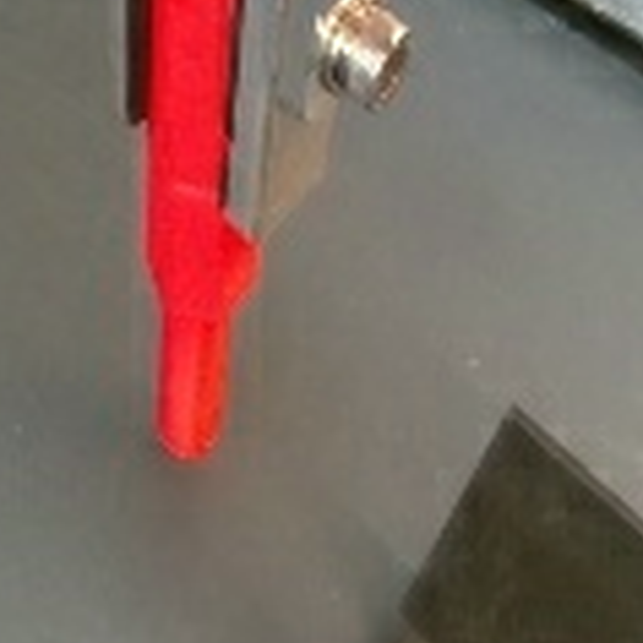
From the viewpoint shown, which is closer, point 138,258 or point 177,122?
point 177,122

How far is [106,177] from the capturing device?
0.781ft

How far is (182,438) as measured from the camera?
193 millimetres

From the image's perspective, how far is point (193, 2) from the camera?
0.132 meters

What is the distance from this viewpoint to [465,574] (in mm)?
182

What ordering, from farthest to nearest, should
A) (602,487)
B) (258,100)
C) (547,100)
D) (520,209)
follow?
1. (547,100)
2. (520,209)
3. (602,487)
4. (258,100)

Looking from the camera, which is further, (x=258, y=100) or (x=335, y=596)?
(x=335, y=596)

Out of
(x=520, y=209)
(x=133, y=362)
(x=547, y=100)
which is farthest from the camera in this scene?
(x=547, y=100)

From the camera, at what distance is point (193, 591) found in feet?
0.613

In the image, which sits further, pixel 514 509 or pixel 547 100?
pixel 547 100

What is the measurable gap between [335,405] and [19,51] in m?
0.132

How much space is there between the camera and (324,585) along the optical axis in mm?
194

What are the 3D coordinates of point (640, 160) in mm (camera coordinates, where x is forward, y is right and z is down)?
(278, 94, -37)

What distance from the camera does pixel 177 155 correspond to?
147mm

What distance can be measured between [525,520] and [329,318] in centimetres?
7.0

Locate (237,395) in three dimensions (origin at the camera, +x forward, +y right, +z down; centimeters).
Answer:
(21.2, -2.1, 1.4)

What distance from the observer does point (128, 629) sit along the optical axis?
7.08 inches

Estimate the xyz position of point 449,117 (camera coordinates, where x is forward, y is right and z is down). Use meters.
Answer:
(0.274, 0.038, -0.047)

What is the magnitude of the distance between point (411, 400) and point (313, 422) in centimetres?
2.6

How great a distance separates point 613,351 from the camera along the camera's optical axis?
0.789ft

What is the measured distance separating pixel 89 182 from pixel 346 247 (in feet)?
0.241

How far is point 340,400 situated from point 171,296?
5.8 centimetres

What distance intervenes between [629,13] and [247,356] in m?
0.161
